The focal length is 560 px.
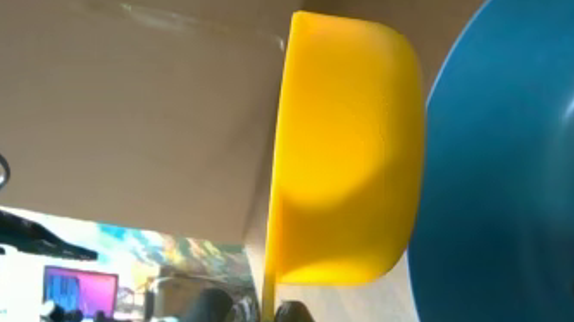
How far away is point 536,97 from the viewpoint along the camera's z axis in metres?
0.253

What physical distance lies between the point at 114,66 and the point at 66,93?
0.095m

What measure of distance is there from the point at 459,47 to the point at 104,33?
78.4 cm

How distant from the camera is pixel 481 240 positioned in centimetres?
26.4

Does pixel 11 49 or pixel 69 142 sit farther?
pixel 69 142

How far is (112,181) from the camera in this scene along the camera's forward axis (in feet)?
3.300

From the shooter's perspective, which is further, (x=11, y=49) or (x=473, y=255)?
(x=11, y=49)

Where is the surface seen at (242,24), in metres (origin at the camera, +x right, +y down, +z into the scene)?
(-0.077, -0.233, 0.941)

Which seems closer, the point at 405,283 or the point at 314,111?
the point at 314,111

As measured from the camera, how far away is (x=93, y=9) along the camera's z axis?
895 mm

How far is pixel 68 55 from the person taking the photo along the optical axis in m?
0.915

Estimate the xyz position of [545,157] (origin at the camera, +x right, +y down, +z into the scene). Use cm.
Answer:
(12.1, -0.2, 26.3)

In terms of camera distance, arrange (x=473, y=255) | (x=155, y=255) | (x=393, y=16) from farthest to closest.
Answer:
(x=155, y=255), (x=393, y=16), (x=473, y=255)

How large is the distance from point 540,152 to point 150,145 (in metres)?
0.814

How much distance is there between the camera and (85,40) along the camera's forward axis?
0.910 meters

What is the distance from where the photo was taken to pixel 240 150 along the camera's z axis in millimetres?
1023

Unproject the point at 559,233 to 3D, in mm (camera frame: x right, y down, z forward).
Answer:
(122, 32, 254)

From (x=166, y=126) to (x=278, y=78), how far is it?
21.5cm

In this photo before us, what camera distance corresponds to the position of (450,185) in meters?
0.269

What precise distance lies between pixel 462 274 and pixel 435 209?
32 millimetres

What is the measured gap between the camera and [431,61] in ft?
1.569

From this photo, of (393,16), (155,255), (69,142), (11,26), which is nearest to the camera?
(393,16)

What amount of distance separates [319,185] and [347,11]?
634 millimetres
